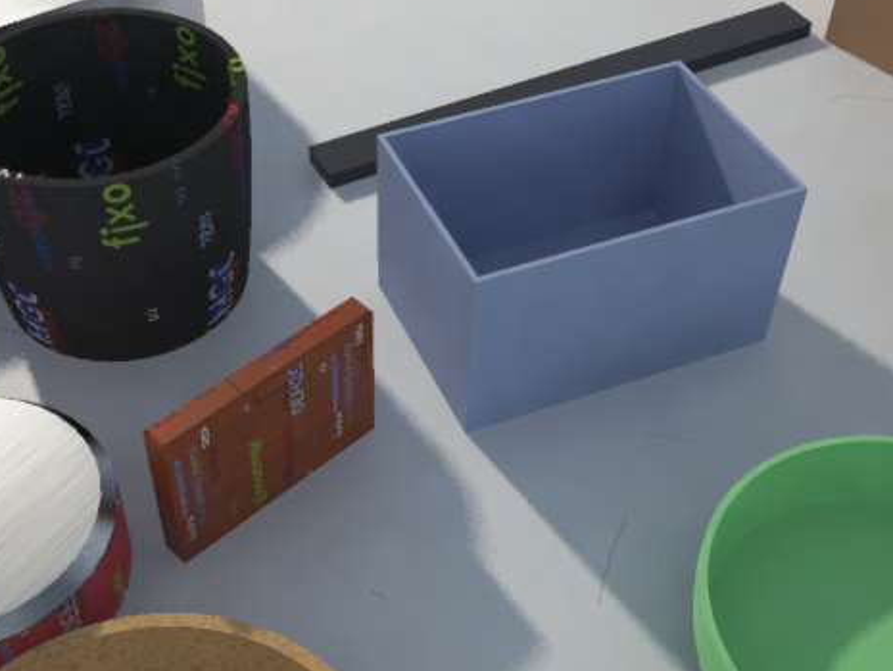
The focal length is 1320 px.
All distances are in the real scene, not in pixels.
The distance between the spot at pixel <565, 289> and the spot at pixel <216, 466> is 11.1 centimetres.
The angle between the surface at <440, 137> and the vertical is 0°.
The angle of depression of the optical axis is 45°.
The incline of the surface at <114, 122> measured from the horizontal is 86°.
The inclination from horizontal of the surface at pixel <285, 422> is 90°.
